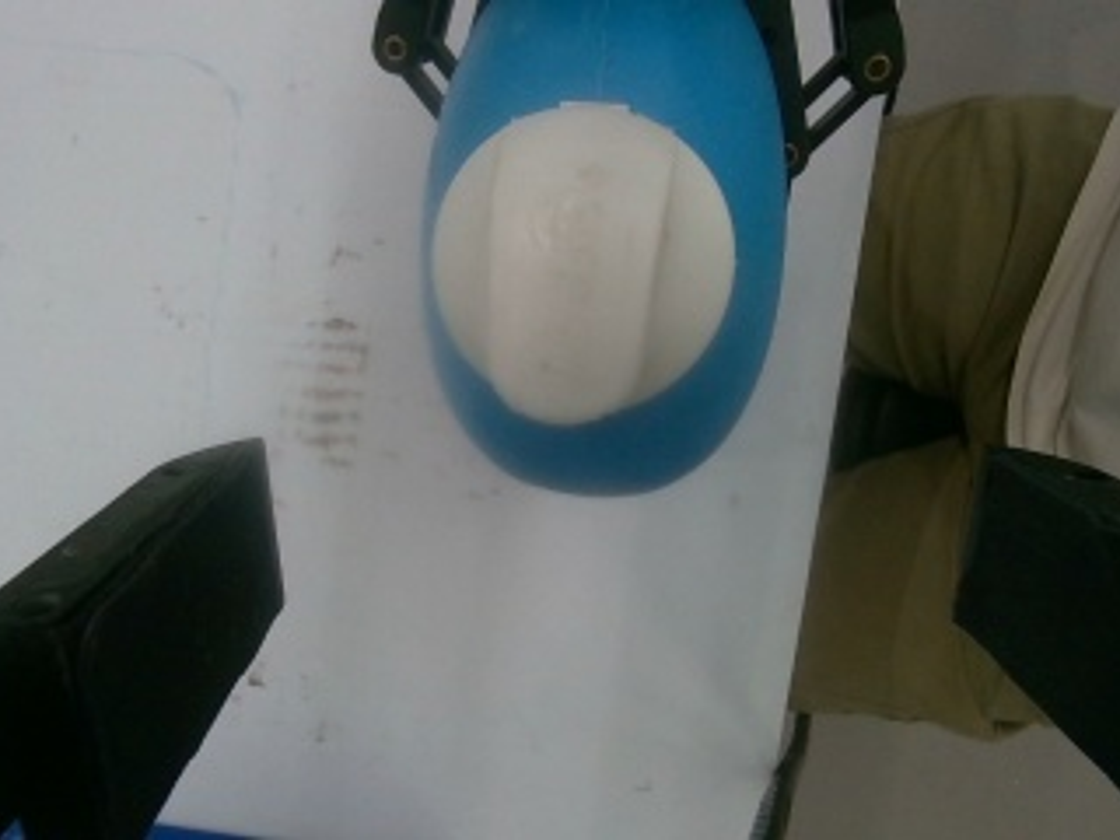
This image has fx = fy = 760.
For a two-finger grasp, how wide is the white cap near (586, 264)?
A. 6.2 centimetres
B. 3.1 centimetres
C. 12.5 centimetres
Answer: B. 3.1 centimetres
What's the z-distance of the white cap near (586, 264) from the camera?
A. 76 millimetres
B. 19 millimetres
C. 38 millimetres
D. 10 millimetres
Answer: A. 76 millimetres
